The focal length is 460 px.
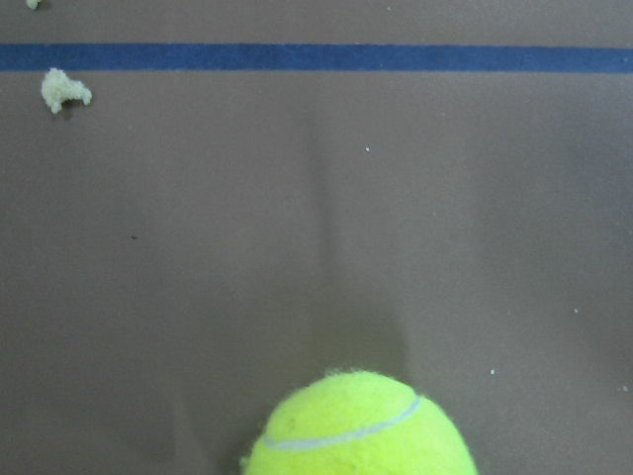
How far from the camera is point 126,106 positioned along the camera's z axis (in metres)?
0.162

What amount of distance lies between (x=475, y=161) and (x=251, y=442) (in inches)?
5.18

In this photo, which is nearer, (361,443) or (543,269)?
(361,443)

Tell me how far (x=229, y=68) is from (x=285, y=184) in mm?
46

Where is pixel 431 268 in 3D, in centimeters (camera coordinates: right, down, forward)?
(4.3, 1.1, 17.1)

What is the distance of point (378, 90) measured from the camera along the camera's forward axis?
0.555ft

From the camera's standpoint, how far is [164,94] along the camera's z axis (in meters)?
0.163

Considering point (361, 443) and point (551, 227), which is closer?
point (361, 443)

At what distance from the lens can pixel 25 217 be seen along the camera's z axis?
0.160 meters

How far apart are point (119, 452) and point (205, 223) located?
0.284 feet

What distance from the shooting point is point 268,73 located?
0.545ft

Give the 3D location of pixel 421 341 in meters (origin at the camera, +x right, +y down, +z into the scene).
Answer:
(0.039, 0.038, 0.171)

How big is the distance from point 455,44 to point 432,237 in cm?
7.3

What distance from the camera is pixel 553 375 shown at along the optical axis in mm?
174

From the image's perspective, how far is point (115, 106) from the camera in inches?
6.38

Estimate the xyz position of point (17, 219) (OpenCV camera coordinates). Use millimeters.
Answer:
(-104, -7, 159)

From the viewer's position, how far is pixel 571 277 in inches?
6.89

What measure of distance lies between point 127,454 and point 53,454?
0.025 meters

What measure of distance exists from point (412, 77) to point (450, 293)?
0.081 meters

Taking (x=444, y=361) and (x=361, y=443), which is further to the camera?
(x=444, y=361)

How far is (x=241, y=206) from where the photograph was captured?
16.5 cm
